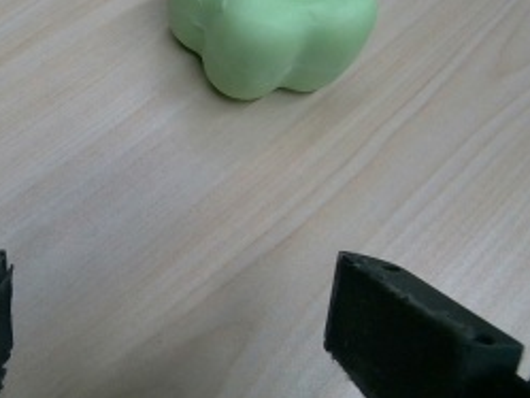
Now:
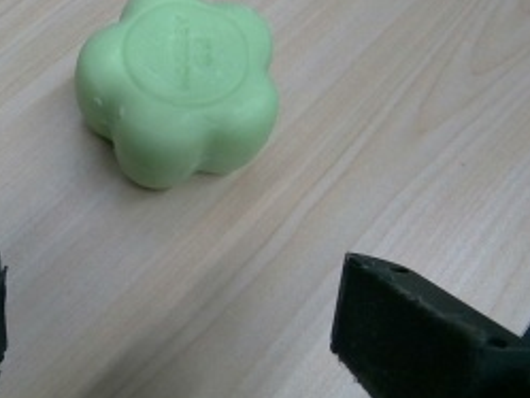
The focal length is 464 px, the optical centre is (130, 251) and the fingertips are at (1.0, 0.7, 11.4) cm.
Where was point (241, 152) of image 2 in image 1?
[334, 60]
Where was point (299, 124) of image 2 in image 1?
[382, 54]
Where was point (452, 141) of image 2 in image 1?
out of view
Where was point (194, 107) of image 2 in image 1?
[299, 2]
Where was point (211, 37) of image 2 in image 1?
out of view
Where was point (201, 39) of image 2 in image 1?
out of view
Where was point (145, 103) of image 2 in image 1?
out of view
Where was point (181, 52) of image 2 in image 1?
out of view
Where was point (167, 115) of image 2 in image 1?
[273, 8]
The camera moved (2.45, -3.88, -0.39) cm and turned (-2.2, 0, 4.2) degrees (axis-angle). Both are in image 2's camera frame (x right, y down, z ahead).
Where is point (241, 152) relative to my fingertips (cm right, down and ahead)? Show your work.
In image 1: (334, 60)
Lens distortion: small
Corrected for the turn = (334, 60) rotated by (2.2, 0, -4.2) degrees = (322, 24)
Parallax in y = 24 − 152 = -128 px
Pixels from centre = 24 − 251 = -227 px
Depth = (focal length × move down − pixels from centre × move ahead) / parallax = (464 × (-3.88) − (-227) × (-0.39)) / (-128) = (-1800.32 − 88.53) / (-128) = -1888.85 / (-128) = 14.8 cm
Right of the camera = (x − centre x) × depth / focal length = (241 − 130) × 14.8 / 464 = 3.5 cm
Down from the camera = (y − centre y) × depth / focal length = (152 − 251) × 14.8 / 464 = -3.2 cm
Offset = (right, down, depth) − fingertips = (3.5, -3.2, 14.8) − (1.0, 0.7, 11.4) = (2.5, -3.9, 3.4) cm
Between the fingers? no
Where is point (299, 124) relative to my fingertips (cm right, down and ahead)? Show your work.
In image 1: (382, 54)
Lens distortion: small
Corrected for the turn = (382, 54) rotated by (2.2, 0, -4.2) degrees = (371, 14)
Parallax in y = 14 − 124 = -110 px
Pixels from centre = 14 − 251 = -237 px
Depth = (focal length × move down − pixels from centre × move ahead) / parallax = (464 × (-3.88) − (-237) × (-0.39)) / (-110) = (-1800.32 − 92.43) / (-110) = -1892.75 / (-110) = 17.2 cm
Right of the camera = (x − centre x) × depth / focal length = (299 − 130) × 17.2 / 464 = 6.3 cm
Down from the camera = (y − centre y) × depth / focal length = (124 − 251) × 17.2 / 464 = -4.7 cm
Offset = (right, down, depth) − fingertips = (6.3, -4.7, 17.2) − (1.0, 0.7, 11.4) = (5.3, -5.4, 5.8) cm
Between the fingers? no
